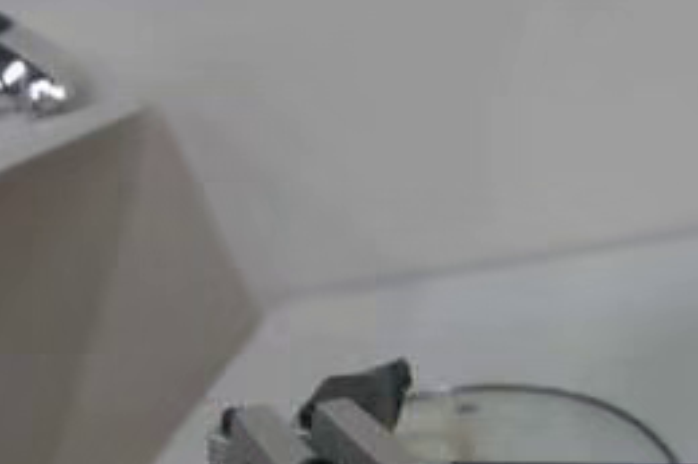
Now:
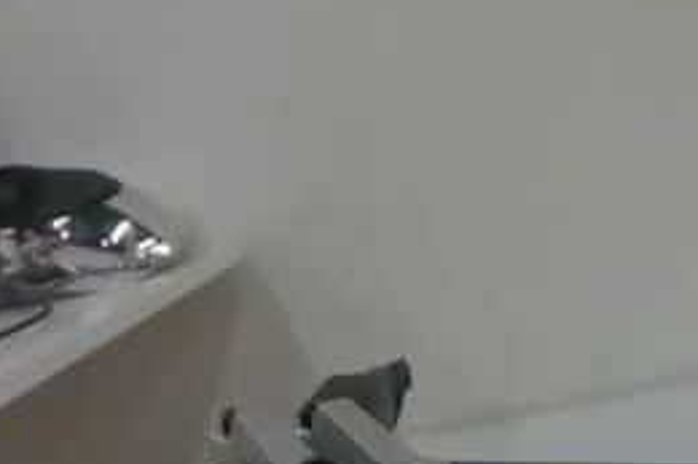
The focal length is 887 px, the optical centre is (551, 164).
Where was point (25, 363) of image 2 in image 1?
out of view
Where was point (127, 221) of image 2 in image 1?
[19, 61]
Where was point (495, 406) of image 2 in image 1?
[399, 267]
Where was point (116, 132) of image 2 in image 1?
out of view
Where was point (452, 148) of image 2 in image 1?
[364, 5]
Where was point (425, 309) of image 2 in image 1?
[332, 168]
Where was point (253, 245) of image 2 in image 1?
[155, 94]
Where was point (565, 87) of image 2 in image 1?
out of view
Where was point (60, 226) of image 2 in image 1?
out of view
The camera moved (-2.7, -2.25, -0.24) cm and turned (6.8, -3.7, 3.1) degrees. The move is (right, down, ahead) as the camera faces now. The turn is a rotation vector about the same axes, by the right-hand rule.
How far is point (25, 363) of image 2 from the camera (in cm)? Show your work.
In image 1: out of view, so can't triangulate
Depth by eye: about 50.0 cm
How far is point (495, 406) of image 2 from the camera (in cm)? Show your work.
In image 1: (399, 267)
Lens distortion: small
With the camera's turn undone = (399, 267) rotated by (-6.8, 3.7, -3.1) degrees = (464, 381)
Shift in x = 464 - 495 = -31 px
Pixels from centre = 464 - 551 = -87 px
Depth = (focal length * move right - pixels from centre * move ahead) / shift = (887 * (-2.7) - (-87) * (-0.24)) / (-31) = (-2394.9 - 20.88) / (-31) = -2415.78 / (-31) = 77.9 cm
